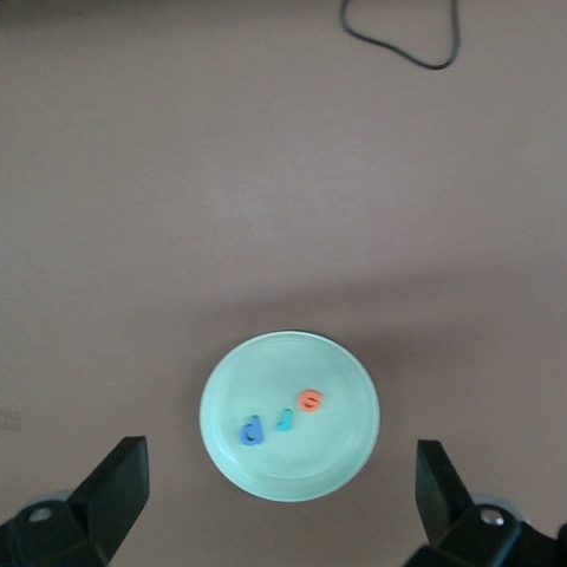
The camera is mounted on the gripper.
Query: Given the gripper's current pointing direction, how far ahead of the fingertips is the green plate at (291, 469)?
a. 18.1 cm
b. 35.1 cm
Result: b
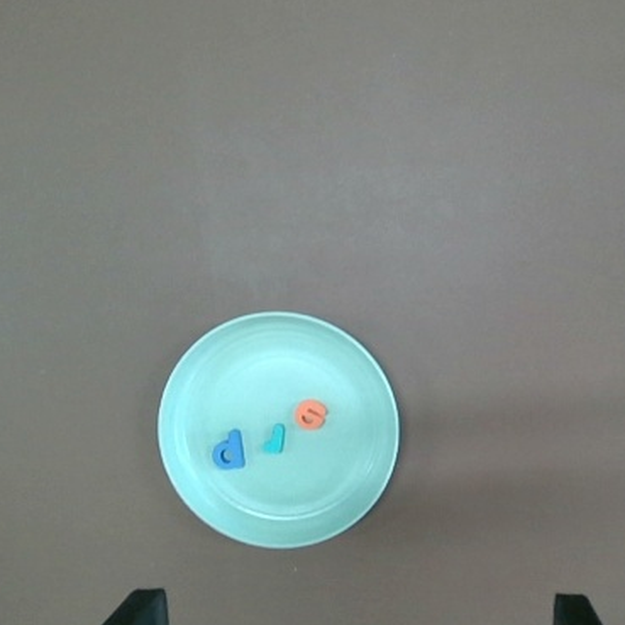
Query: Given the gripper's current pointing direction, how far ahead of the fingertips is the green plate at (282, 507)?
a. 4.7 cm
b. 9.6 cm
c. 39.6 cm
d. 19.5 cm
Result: c
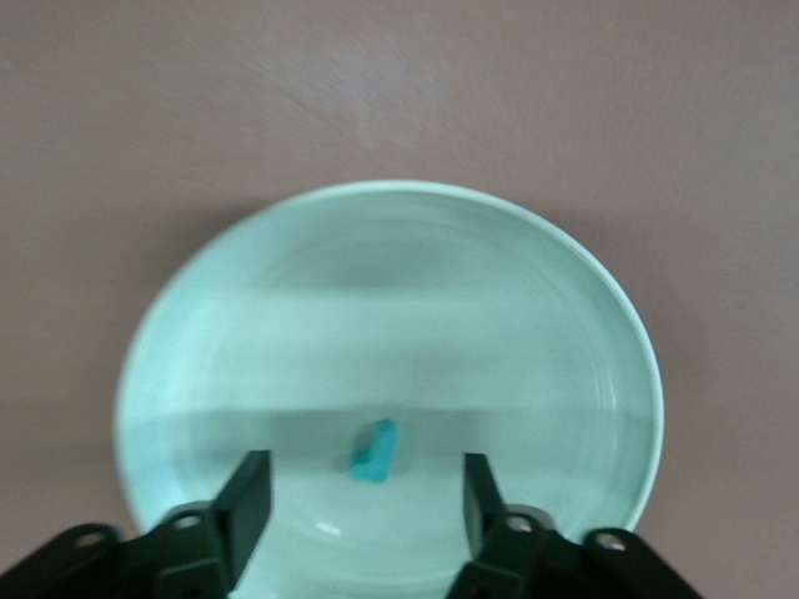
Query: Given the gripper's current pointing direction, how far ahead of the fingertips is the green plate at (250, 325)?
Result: 2.5 cm.
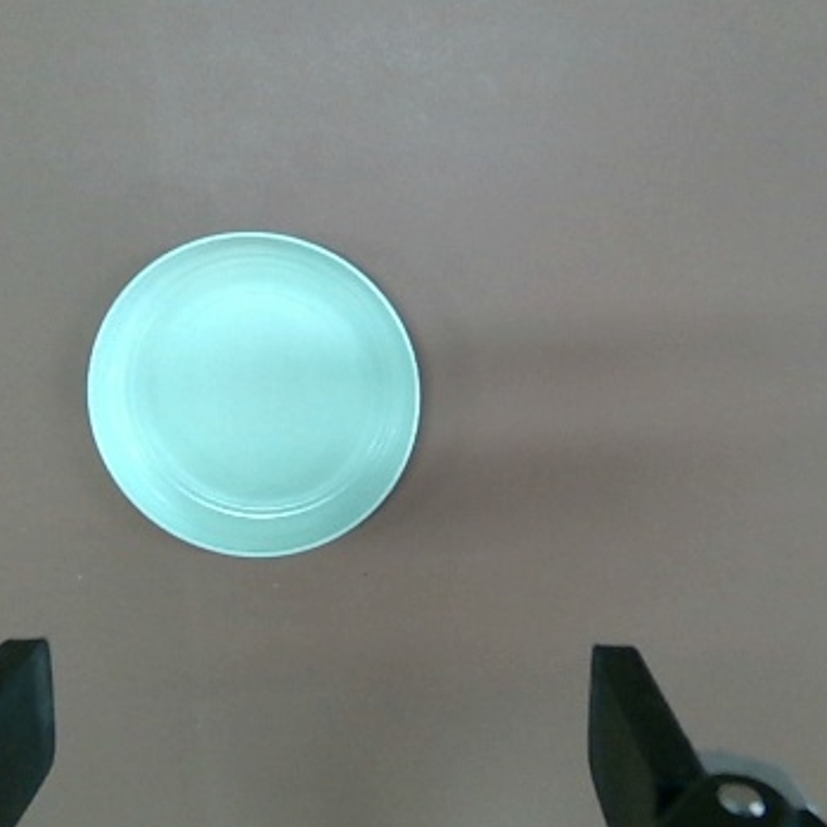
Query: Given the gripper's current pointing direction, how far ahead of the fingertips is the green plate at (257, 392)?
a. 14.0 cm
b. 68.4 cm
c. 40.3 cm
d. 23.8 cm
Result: c
